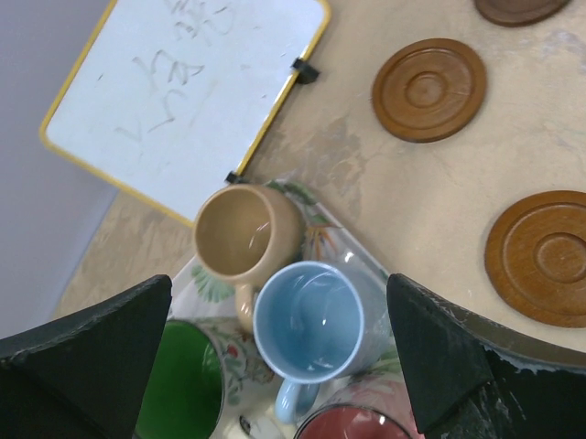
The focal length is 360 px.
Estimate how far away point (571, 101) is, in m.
0.308
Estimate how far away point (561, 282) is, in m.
0.280
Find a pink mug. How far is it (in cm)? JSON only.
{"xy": [371, 409], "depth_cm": 20.9}
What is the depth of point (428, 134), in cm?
34.4
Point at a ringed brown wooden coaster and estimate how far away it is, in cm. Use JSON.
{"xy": [536, 244], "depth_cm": 29.1}
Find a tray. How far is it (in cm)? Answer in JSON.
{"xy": [200, 296], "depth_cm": 41.7}
